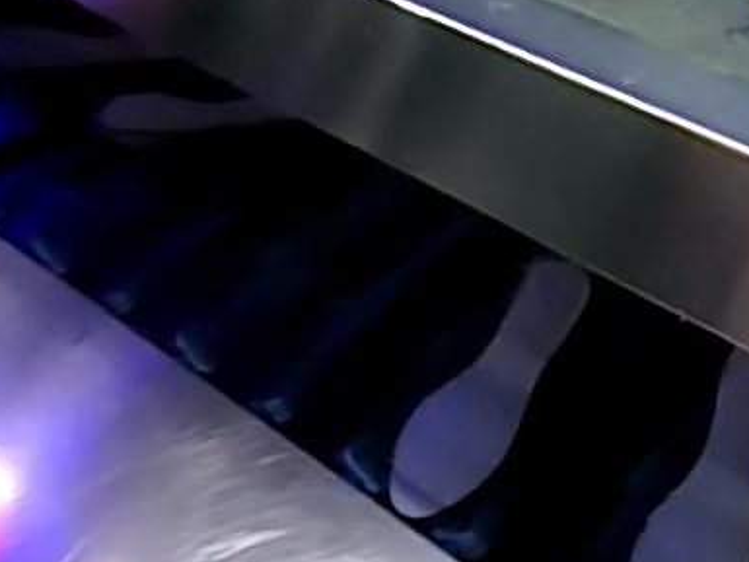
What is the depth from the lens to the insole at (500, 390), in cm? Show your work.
Edge pixels: (585, 275), (397, 512)
True size parallel to the image plane: about 23.2 cm
Size in the image = sqrt((585 - 397)^2 + (512 - 275)^2) = 303 px
Focal length: about 1100 px
Distance from the camera = focal length * true size / size in the image = 1100 * 23.2 / 303 = 84.2 cm
